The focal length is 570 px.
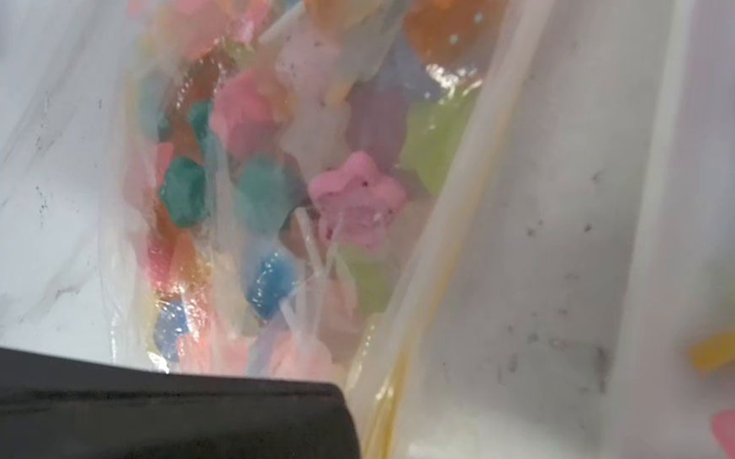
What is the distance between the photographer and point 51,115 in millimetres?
354

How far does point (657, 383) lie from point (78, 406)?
0.094 metres

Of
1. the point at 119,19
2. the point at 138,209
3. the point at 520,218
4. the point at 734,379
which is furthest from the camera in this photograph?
the point at 119,19

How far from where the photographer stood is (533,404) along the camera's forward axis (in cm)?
12.4

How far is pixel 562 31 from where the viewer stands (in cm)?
12.4

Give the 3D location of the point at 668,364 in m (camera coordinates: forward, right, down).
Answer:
(0.102, 0.049, 0.021)

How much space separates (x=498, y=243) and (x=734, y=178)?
0.143 ft

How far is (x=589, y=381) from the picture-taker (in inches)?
4.61

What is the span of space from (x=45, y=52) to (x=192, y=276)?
26.0 cm

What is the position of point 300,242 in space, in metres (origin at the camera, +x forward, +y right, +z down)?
(0.157, -0.020, 0.004)

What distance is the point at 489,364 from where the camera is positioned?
132 mm

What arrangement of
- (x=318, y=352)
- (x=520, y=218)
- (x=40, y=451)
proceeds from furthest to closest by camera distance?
(x=318, y=352) > (x=520, y=218) > (x=40, y=451)

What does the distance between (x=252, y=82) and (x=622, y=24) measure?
10.2cm

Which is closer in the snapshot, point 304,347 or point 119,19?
point 304,347

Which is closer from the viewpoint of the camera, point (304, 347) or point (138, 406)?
point (138, 406)

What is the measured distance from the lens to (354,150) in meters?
0.151

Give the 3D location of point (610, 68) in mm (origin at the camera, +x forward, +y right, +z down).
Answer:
(117, 44, -27)

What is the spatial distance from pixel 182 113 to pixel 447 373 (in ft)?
0.409

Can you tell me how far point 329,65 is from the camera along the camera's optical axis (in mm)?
159

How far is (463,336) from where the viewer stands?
5.38 inches

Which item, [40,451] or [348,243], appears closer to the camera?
[40,451]

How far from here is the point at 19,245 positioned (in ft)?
1.375

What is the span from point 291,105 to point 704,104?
0.099 meters
